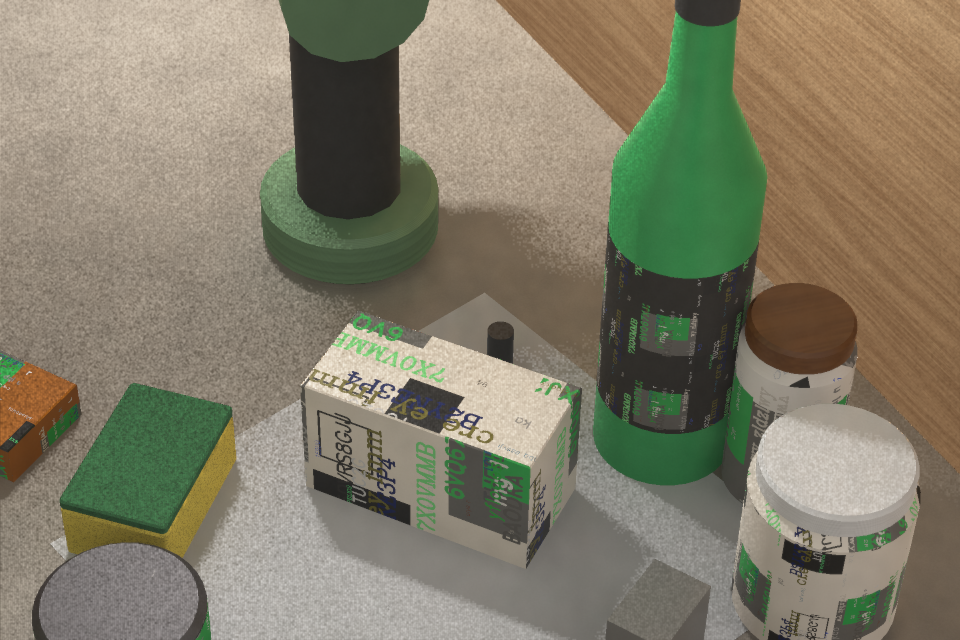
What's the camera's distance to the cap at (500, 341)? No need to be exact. It's roughly 122 cm from the lens.
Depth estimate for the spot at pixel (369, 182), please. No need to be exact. Approximately 126 cm.
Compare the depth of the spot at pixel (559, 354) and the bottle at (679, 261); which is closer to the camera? The bottle at (679, 261) is in front.
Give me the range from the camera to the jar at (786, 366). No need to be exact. 108 cm or so.
